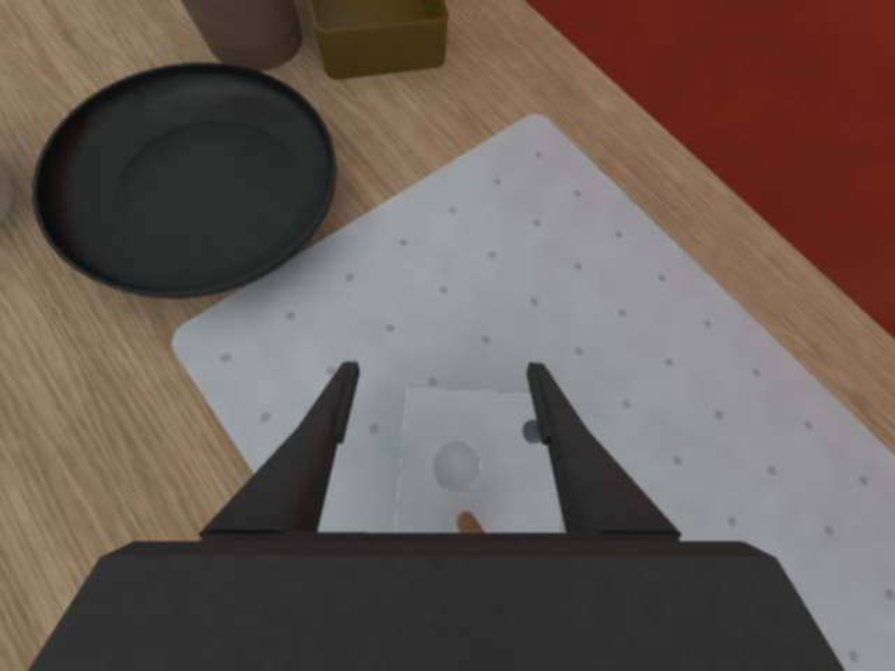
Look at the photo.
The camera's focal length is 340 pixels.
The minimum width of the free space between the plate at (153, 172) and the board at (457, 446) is 10.9 cm.
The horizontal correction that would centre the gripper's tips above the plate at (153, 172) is 21.3 cm.
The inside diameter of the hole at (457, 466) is 2.7 cm.
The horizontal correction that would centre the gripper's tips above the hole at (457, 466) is 4.5 cm.
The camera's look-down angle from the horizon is 73°.
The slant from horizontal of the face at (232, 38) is 87°.
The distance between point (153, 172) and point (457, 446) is 28.5 cm.
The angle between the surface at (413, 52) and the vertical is 0°.
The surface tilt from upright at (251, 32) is 2°.
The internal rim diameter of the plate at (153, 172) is 17.7 cm.
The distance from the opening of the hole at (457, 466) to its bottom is 0.4 cm.
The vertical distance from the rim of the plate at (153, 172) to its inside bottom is 2.2 cm.
